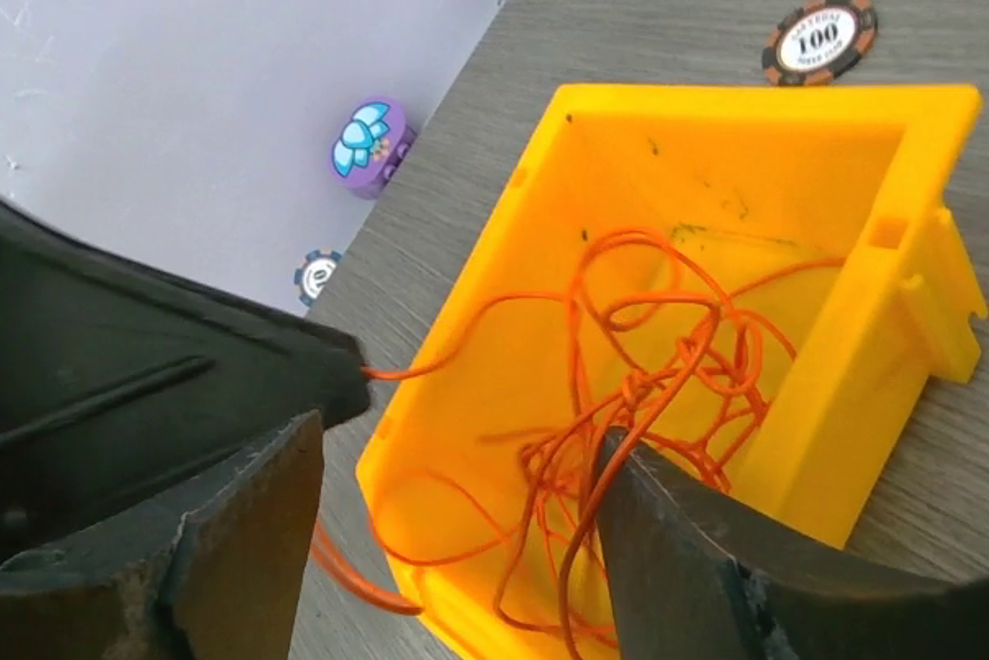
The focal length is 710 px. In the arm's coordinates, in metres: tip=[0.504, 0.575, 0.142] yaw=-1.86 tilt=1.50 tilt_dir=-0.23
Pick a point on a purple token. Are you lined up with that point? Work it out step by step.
Purple token: pixel (365, 141)
Where the gripper would land, going straight down: (685, 566)
Error right in the picture ~ -0.150 m
Error up in the picture ~ 0.295 m
Picture right, in the arm's axes = (cos(yaw), sin(yaw)) = (cos(-1.86), sin(-1.86)) = (-0.285, -0.958)
Picture up, in the arm's axes = (-sin(yaw), cos(yaw)) = (0.958, -0.285)
Move = error right * picture right + error up * picture up = -0.150 * (-0.285, -0.958) + 0.295 * (0.958, -0.285) = (0.325, 0.060) m
New position = tip + move = (0.504, 0.575) + (0.325, 0.060) = (0.829, 0.635) m
Distance to move = sqrt(0.325**2 + 0.060**2) = 0.330 m
Lined up (within 0.02 m)? 0.330 >= 0.02, so no
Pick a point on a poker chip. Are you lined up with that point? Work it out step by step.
Poker chip: pixel (819, 36)
Where the gripper would land, going straight down: (685, 566)
Error right in the picture ~ 0.094 m
Error up in the picture ~ 0.175 m
Picture right, in the arm's axes = (cos(yaw), sin(yaw)) = (cos(-1.86), sin(-1.86)) = (-0.285, -0.958)
Picture up, in the arm's axes = (-sin(yaw), cos(yaw)) = (0.958, -0.285)
Move = error right * picture right + error up * picture up = 0.094 * (-0.285, -0.958) + 0.175 * (0.958, -0.285) = (0.141, -0.140) m
New position = tip + move = (0.504, 0.575) + (0.141, -0.140) = (0.645, 0.435) m
Distance to move = sqrt(0.141**2 + (-0.140)**2) = 0.199 m
Lined up (within 0.02 m)? 0.199 >= 0.02, so no
